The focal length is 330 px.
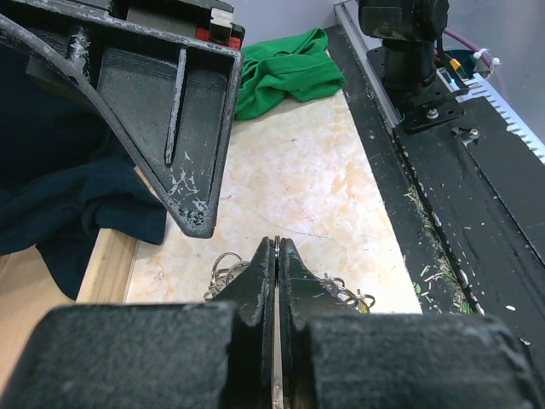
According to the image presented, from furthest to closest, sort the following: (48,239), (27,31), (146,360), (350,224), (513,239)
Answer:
1. (48,239)
2. (350,224)
3. (513,239)
4. (27,31)
5. (146,360)

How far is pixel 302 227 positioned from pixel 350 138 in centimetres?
14.2

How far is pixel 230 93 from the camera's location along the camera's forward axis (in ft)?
0.444

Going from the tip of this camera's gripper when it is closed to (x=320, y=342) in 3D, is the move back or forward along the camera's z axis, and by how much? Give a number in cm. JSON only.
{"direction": "back", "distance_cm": 11.6}

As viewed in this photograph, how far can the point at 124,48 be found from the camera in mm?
133

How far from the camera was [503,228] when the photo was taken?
0.978 ft

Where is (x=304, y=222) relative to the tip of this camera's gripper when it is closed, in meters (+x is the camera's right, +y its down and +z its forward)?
(0.030, 0.001, 0.222)

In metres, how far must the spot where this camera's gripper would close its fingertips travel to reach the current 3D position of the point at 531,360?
0.223

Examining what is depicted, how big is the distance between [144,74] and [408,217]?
0.983 feet

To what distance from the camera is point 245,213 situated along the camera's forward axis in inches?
15.91

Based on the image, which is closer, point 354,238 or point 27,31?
point 27,31

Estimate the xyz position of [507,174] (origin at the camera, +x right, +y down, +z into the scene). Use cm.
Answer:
(22.8, -3.0, 32.6)

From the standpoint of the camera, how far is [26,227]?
14.67 inches

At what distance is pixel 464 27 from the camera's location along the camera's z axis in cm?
49.5

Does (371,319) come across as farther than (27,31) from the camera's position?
No

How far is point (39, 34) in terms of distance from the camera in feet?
0.422

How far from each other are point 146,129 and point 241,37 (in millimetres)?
59

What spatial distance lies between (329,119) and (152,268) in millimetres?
302

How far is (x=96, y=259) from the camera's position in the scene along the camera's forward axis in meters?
0.356

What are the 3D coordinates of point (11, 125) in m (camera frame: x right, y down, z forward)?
(-0.285, -0.085, 0.354)

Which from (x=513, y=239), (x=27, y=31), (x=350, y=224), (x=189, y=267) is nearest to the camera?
(x=27, y=31)

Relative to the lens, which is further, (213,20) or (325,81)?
(325,81)

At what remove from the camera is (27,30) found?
0.127 m

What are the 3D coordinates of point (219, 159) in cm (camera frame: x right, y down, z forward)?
(-2.4, -1.9, 14.1)

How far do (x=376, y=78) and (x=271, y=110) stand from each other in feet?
0.530

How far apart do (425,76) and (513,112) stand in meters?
0.107

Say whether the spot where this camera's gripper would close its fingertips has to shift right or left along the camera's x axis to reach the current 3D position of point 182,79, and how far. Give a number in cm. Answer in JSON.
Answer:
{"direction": "left", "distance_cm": 3.9}
